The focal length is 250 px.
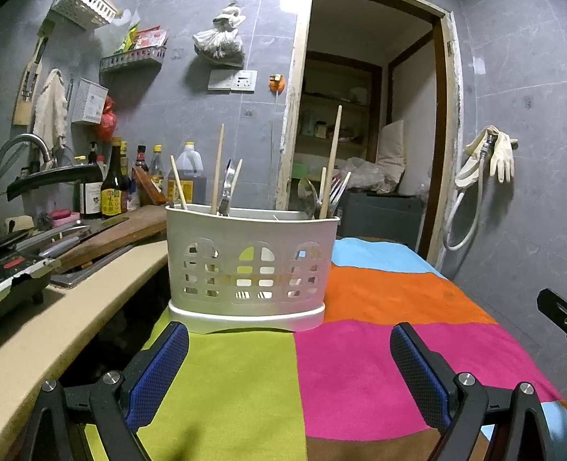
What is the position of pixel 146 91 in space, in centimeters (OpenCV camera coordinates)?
(-53.1, -55.8, 77.4)

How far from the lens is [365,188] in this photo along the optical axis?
1.385 meters

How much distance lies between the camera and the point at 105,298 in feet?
0.852

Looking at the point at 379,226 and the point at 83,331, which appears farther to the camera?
the point at 379,226

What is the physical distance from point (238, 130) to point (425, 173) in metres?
1.121

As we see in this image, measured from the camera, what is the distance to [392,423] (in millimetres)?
139

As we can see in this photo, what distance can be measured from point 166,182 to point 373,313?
827 millimetres

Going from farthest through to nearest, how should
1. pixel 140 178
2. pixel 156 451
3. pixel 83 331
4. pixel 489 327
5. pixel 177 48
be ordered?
1. pixel 177 48
2. pixel 140 178
3. pixel 489 327
4. pixel 83 331
5. pixel 156 451

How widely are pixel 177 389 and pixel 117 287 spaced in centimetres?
20.8

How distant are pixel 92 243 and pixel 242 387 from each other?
1.434ft

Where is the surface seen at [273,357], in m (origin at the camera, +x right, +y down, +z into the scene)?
(-0.010, 0.117, 0.214)

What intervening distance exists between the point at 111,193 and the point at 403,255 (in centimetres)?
84.5

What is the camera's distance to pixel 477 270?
32.12 inches

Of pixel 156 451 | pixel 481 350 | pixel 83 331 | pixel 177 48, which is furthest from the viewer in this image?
pixel 177 48

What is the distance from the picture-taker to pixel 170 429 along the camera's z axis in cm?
11.7

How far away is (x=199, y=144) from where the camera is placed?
839 millimetres

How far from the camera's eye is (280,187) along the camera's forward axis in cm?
89.6

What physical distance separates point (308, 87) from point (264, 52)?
141.1 centimetres

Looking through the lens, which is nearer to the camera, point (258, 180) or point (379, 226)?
point (258, 180)

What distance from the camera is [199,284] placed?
0.238 meters

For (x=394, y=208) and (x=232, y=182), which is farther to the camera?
(x=394, y=208)

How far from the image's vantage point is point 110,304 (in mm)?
253

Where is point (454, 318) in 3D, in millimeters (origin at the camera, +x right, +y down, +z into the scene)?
(261, 127, 302)
